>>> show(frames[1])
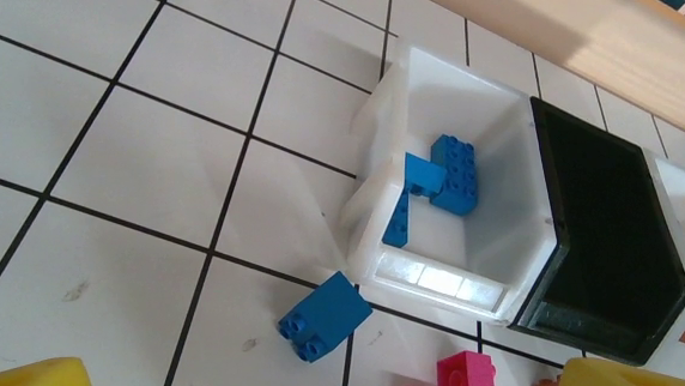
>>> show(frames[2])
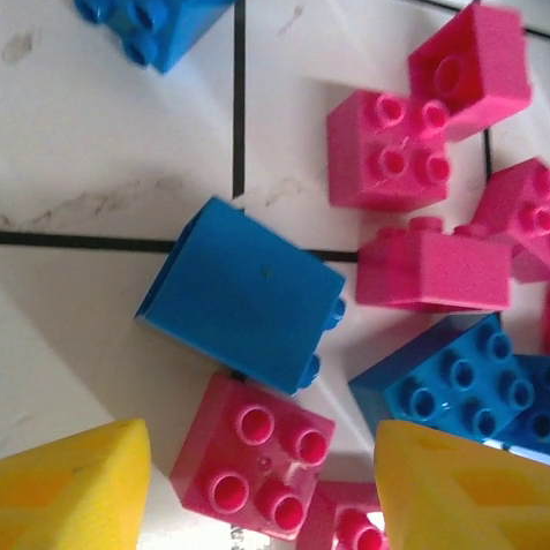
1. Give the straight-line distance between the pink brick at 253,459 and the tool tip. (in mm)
I estimate 21 mm.
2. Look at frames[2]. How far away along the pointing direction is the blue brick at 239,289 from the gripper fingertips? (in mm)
That'd be 21 mm.
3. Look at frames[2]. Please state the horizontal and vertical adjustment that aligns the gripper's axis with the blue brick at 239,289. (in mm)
You'd go 5 mm to the left and 24 mm up.
